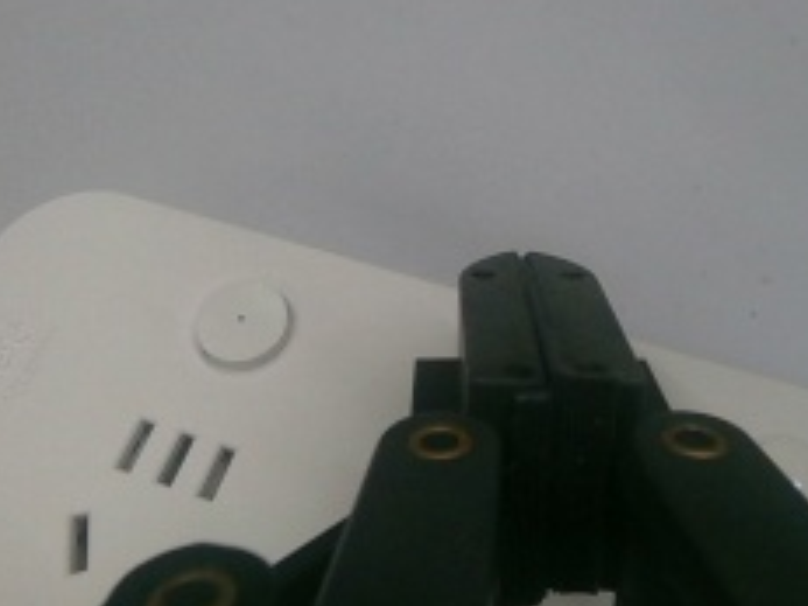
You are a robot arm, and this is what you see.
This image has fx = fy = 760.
- In the real world, how wide is the round button? In centimeters, please. Leave out the unit.
= 1.4
- Depth of the round button from the viewer? In centimeters, please. Leave out the unit.
= 11.6
